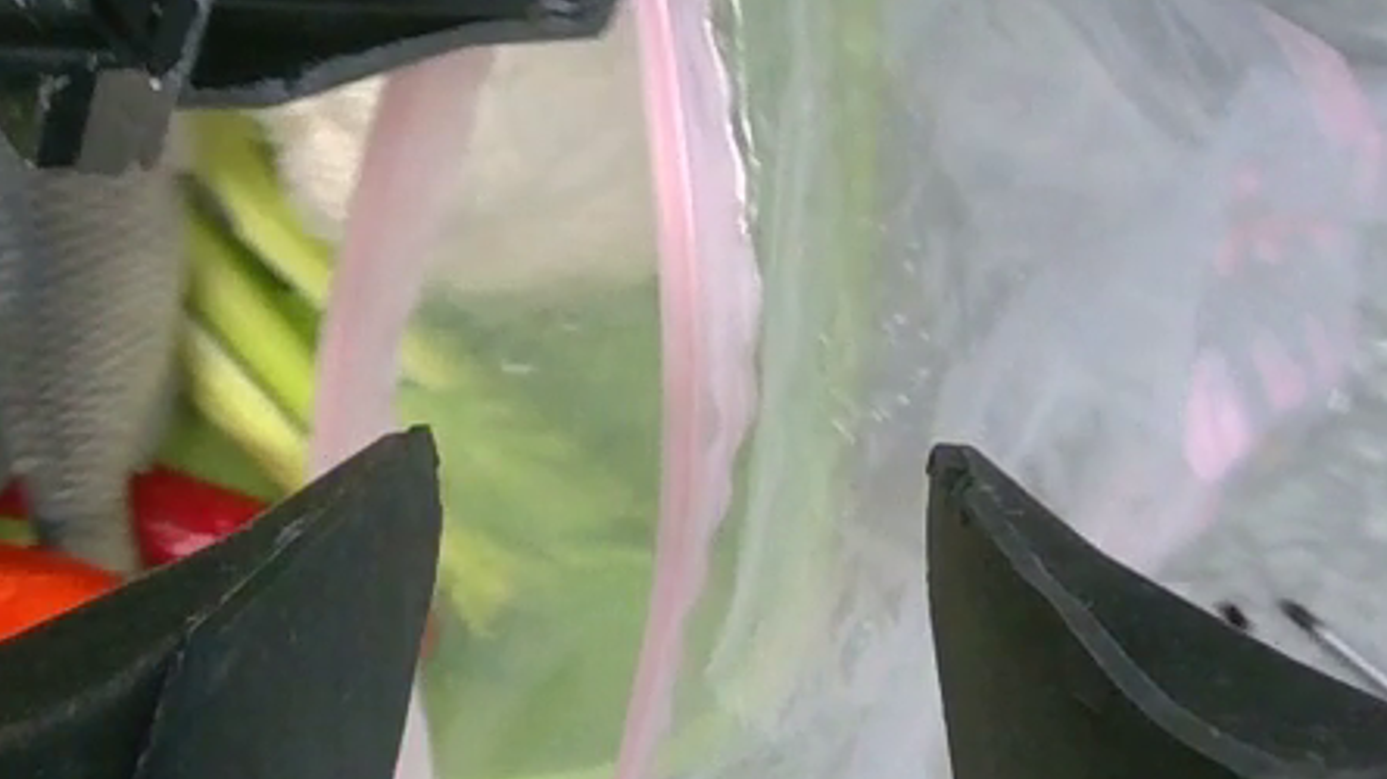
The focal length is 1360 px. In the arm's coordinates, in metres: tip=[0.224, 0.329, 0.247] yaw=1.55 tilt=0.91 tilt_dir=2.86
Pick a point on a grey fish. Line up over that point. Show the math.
Grey fish: at (17, 260)
Going straight down, the gripper lands at: (445, 374)
Offset right in the picture ≈ -0.091 m
Offset up in the picture ≈ 0.026 m
Picture right, in the arm's axes = (cos(yaw), sin(yaw)) = (cos(1.55), sin(1.55)) = (0.021, 1.000)
Picture up, in the arm's axes = (-sin(yaw), cos(yaw)) = (-1.000, 0.021)
Move = offset right × picture right + offset up × picture up = -0.091 × (0.021, 1.000) + 0.026 × (-1.000, 0.021) = (-0.028, -0.090) m
New position = tip + move = (0.224, 0.329) + (-0.028, -0.090) = (0.196, 0.239) m
Length of the move = √((-0.028)² + (-0.090)²) = 0.094 m
Lined up before moving (within 0.02 m)? 0.094 ≥ 0.02, so no
